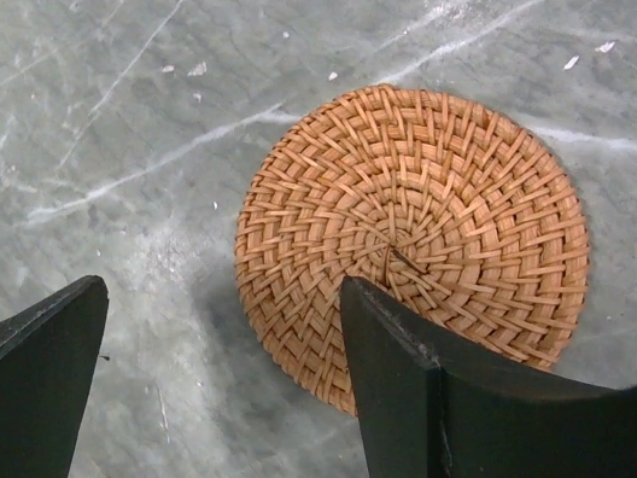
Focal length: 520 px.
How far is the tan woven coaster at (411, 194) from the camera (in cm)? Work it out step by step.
Real span ≈ 9.9 cm
Opposite edges: (236, 278), (578, 200)
Apparent span = sqrt((578 - 236)^2 + (278 - 200)^2) = 351 px
Depth = focal length * real span / apparent span = 520 * 9.9 / 351 = 14.7 cm
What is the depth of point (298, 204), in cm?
16.6
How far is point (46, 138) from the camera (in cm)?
21.2
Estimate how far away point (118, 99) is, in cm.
20.1
